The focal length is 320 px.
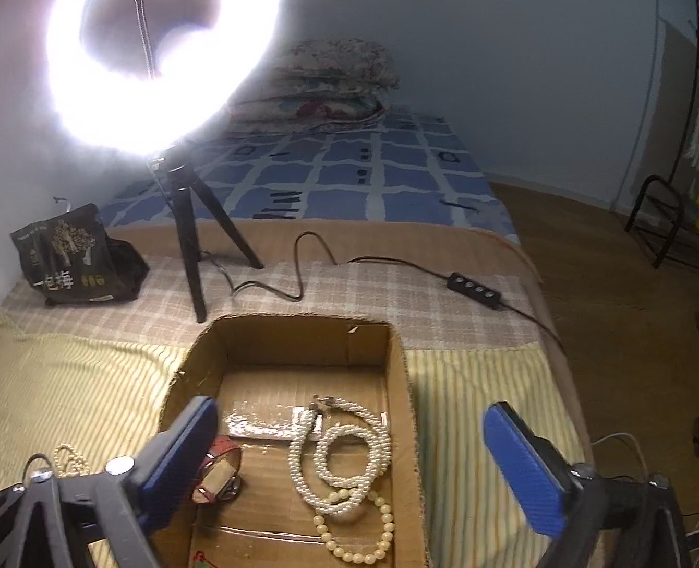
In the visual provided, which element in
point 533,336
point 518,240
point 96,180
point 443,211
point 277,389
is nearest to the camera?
point 277,389

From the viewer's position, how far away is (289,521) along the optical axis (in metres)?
0.187

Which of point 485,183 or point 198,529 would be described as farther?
point 485,183

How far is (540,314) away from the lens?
0.368 m

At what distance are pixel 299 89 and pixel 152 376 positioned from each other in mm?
923

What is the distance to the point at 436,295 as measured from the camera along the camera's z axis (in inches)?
14.78

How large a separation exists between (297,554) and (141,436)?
0.182m

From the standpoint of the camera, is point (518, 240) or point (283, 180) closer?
point (518, 240)

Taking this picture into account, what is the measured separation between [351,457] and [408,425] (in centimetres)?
6.5

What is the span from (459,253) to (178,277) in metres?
0.403

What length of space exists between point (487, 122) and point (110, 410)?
65.70 inches

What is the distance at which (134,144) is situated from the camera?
25.4 centimetres

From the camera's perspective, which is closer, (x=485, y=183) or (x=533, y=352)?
(x=533, y=352)

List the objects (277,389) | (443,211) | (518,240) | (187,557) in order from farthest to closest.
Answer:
(443,211) → (518,240) → (277,389) → (187,557)

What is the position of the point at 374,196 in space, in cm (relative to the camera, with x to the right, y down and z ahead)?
(4.8, -17.1, 60.8)

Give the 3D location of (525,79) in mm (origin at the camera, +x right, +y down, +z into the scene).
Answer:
(820, -977, 1116)

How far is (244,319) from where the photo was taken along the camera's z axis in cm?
26.5

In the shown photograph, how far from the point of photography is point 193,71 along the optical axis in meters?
0.212

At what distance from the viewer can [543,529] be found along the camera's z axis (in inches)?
2.17

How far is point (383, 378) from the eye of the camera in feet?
0.923

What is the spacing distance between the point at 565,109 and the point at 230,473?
5.980ft

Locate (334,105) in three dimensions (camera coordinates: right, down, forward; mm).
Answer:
(-46, -569, 911)

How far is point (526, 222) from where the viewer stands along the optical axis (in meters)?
1.215
